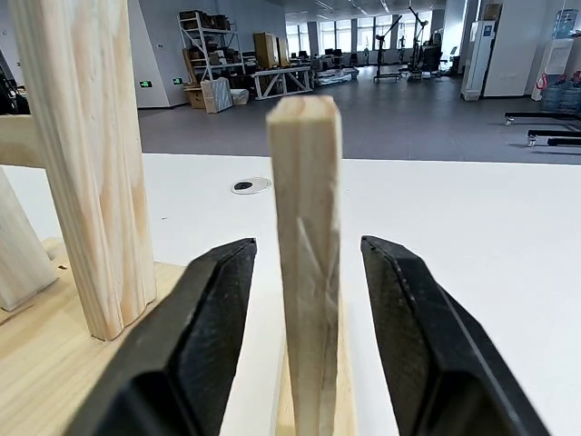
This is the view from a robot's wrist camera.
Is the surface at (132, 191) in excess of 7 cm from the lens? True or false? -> true
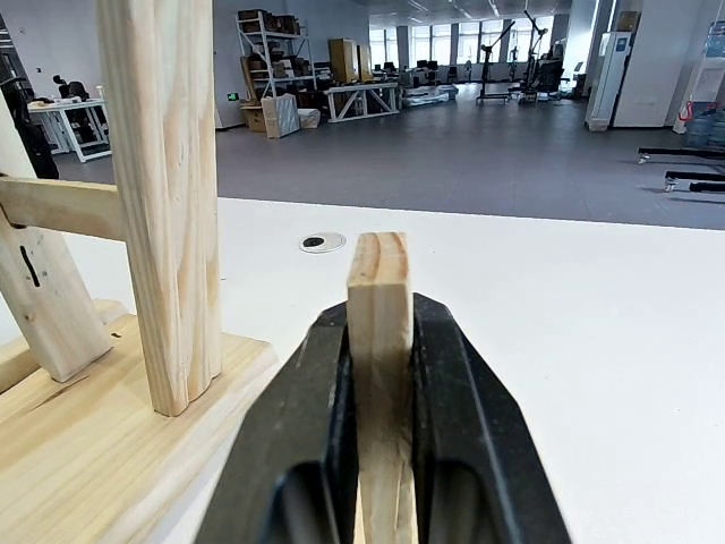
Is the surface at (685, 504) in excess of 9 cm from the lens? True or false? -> true
